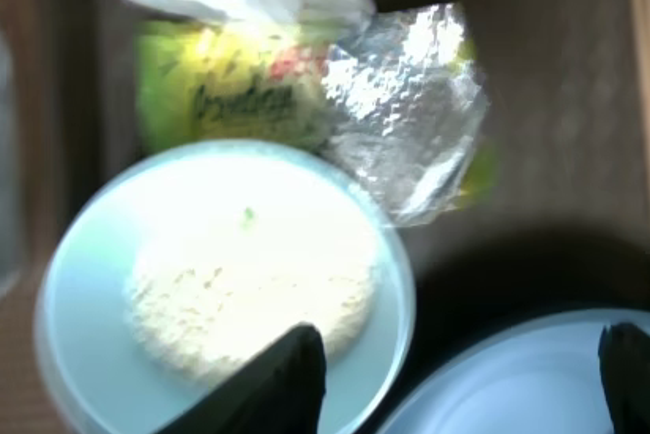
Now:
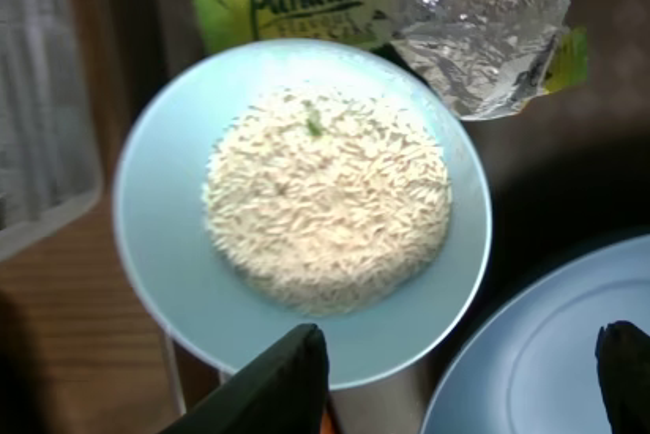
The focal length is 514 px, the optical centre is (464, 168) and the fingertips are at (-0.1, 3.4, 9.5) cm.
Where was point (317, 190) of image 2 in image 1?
[246, 277]
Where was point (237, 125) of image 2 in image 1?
[172, 219]
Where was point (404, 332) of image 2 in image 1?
[328, 410]
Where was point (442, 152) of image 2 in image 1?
[370, 238]
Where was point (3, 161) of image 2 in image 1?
out of view
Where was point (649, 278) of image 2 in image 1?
[548, 364]
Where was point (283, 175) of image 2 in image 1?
[212, 265]
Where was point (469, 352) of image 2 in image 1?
[388, 430]
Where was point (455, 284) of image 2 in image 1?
[377, 362]
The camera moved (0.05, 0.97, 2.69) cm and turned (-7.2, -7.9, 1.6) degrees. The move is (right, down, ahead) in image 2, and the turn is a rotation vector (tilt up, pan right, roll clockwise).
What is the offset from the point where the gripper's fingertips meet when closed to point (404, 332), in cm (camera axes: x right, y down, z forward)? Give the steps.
In image 1: (328, 410)
Lens distortion: small, but there's too little parallax to triangulate reliably
Depth by eye ~ 18.5 cm
Right of the camera = (x - centre x) * depth / focal length = (404 - 464) * 18.5 / 514 = -2.2 cm
Down from the camera = (y - centre y) * depth / focal length = (332 - 168) * 18.5 / 514 = 5.9 cm
From the fingertips = (right, down, depth) - fingertips = (-2.2, 5.9, 18.5) - (-0.1, 3.4, 9.5) = (-2.1, 2.5, 9.0) cm
Between the fingers? no
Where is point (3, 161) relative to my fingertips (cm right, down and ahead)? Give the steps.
In image 1: out of view, so can't triangulate
Depth by eye ~ 15.5 cm
Right of the camera ~ -14.1 cm
Down from the camera ~ -0.2 cm
From the fingertips = (right, down, depth) - fingertips = (-14.1, -0.2, 15.5) - (-0.1, 3.4, 9.5) = (-14.0, -3.6, 6.0) cm
Between the fingers? no
